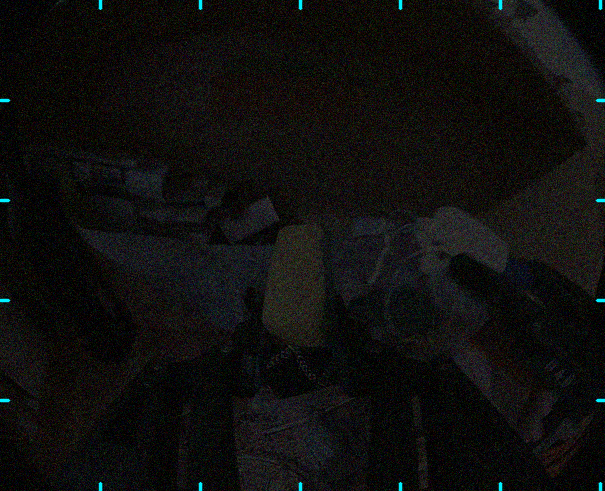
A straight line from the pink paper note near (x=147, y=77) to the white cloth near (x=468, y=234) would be thirty-eight centimetres long.
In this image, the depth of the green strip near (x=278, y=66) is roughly twenty-three centimetres.
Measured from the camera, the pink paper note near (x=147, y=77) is nineteen centimetres away.
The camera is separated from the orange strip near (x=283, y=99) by twenty-six centimetres.
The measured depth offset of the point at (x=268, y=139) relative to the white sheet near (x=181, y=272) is eight centimetres.
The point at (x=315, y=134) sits thirty centimetres from the camera.
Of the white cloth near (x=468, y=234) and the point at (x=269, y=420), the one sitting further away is the point at (x=269, y=420).
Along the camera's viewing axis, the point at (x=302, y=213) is thirty-seven centimetres out.
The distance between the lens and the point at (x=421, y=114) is twenty-nine centimetres.
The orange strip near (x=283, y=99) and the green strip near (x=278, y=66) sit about five centimetres from each other.
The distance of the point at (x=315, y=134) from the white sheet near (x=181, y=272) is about twenty-four centimetres.
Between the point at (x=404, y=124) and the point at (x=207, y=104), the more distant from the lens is the point at (x=404, y=124).
